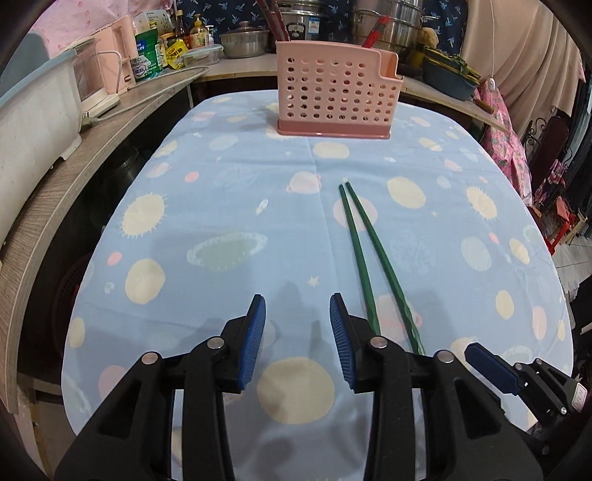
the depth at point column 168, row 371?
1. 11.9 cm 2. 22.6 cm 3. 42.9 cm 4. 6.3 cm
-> 4. 6.3 cm
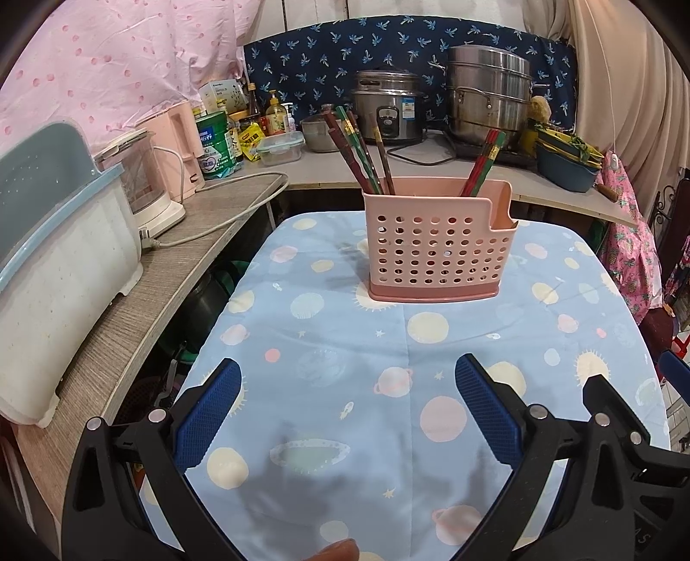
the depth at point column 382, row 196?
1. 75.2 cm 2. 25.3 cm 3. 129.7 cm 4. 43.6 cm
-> 2. 25.3 cm
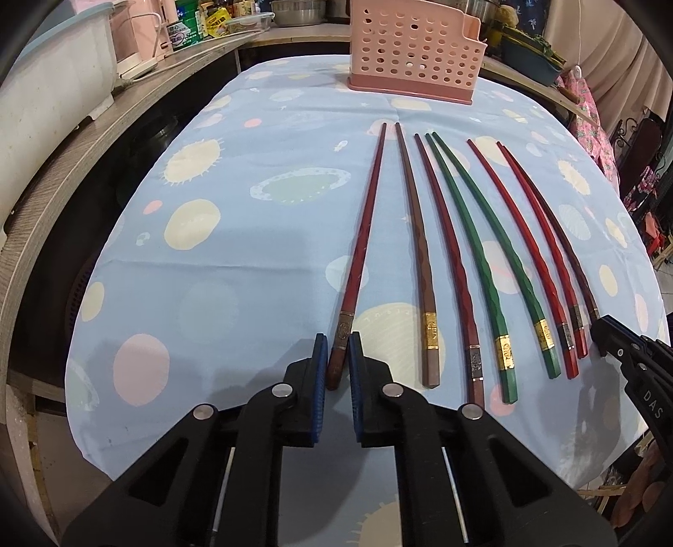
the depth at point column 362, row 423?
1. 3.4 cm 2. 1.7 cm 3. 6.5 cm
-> 3. 6.5 cm
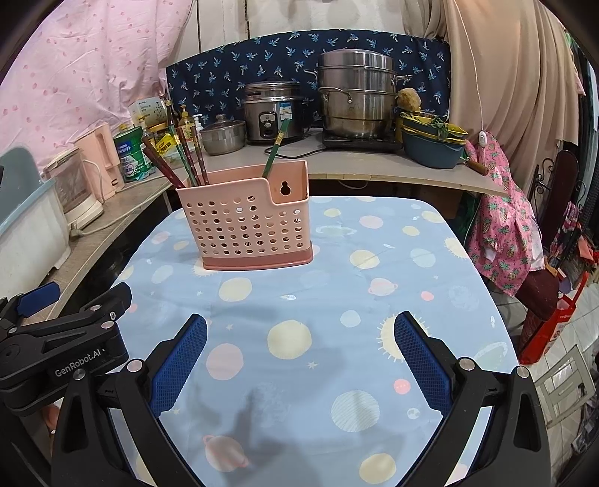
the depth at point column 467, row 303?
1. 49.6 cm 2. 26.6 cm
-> 2. 26.6 cm
